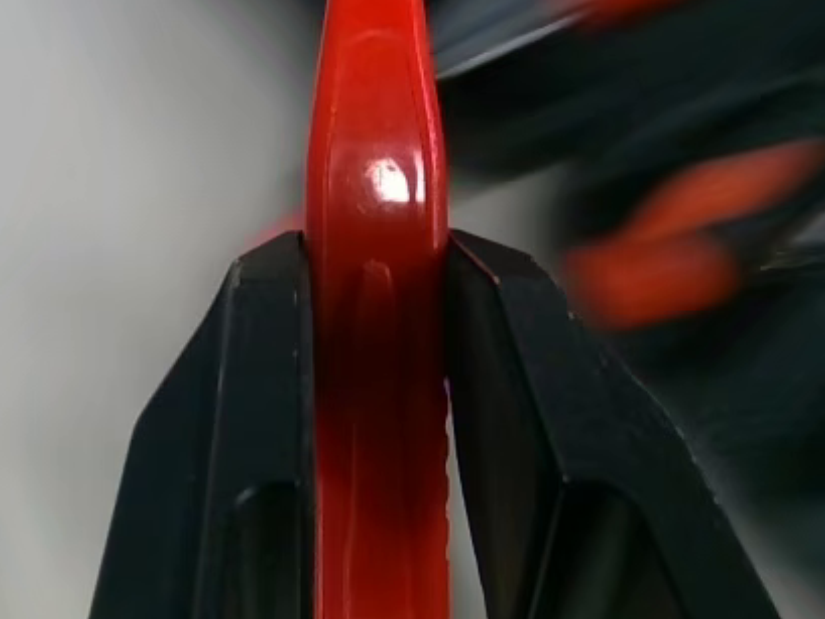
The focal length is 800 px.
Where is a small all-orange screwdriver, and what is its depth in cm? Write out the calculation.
Position in the image: (374, 335)
Endpoints: (305, 198), (446, 198)
Apparent size = 446 − 305 = 141 px
Actual size ≈ 1.6 cm
Distance = focal length × actual size / apparent size = 800 × 1.6 / 141 = 9.1 cm
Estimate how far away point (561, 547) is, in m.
0.061
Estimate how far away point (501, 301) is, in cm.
7.6
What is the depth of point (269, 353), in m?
0.069
